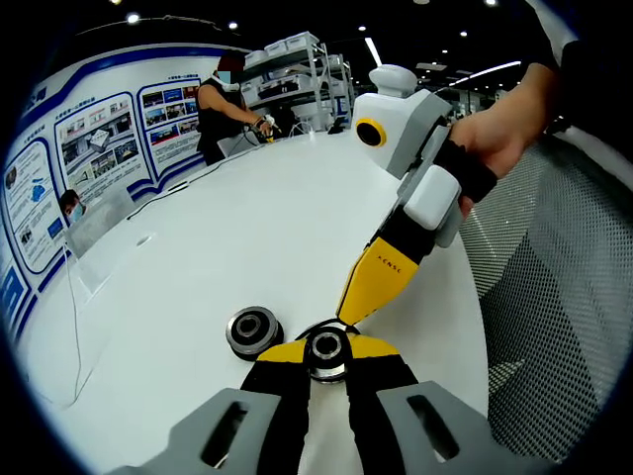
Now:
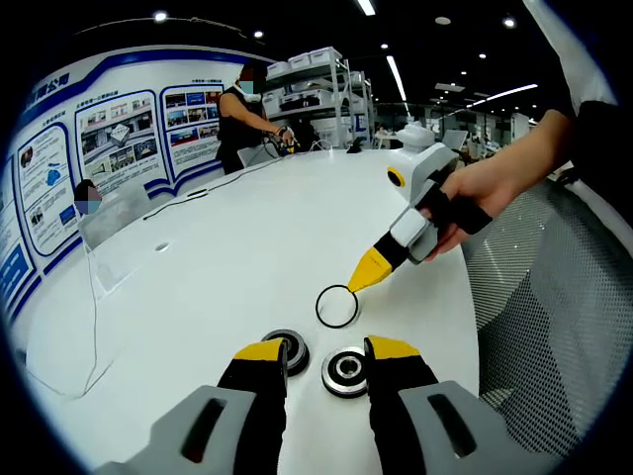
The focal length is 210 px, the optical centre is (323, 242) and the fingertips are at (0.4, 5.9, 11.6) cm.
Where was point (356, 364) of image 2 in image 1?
[335, 342]
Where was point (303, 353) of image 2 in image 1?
[274, 332]
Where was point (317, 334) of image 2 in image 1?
[294, 314]
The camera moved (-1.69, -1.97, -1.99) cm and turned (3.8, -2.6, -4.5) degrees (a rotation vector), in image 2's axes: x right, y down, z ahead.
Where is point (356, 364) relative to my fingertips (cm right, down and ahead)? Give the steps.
Same point in image 1: (335, 342)
Lens distortion: too large to triangulate
Depth ≈ 13.9 cm
Right of the camera ≈ 2.5 cm
Down from the camera ≈ 9.2 cm
From the fingertips = (right, down, depth) - fingertips = (2.5, 9.2, 13.9) - (0.4, 5.9, 11.6) = (2.1, 3.3, 2.3) cm
Between the fingers? no
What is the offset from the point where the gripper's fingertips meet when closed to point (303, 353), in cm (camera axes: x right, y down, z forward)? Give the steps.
Same point in image 1: (274, 332)
Lens distortion: small
With the camera's turn undone = (274, 332) rotated by (-3.8, 2.6, 4.5) degrees = (275, 344)
Parallax in x = 275 - 303 = -28 px
Pixels from centre = 275 - 323 = -48 px
Depth = (focal length * move right - pixels from centre * move ahead) / parallax = (210 * (-1.69) - (-48) * (-1.99)) / (-28) = (-354.9 - 95.52) / (-28) = -450.42 / (-28) = 16.1 cm
Right of the camera ≈ -1.7 cm
Down from the camera ≈ 9.5 cm
From the fingertips = (right, down, depth) - fingertips = (-1.7, 9.5, 16.1) - (0.4, 5.9, 11.6) = (-2.1, 3.6, 4.5) cm
Between the fingers? no
